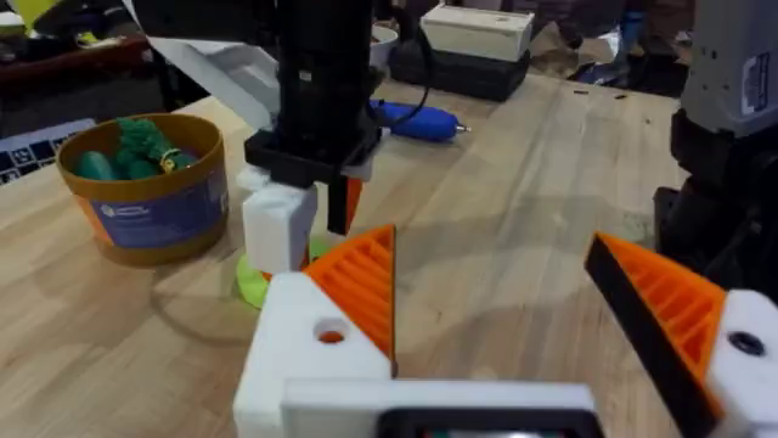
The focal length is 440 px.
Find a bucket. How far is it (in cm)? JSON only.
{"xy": [145, 189], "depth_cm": 35.7}
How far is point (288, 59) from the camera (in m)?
0.257
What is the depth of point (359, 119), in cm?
29.1
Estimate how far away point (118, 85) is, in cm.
330.8
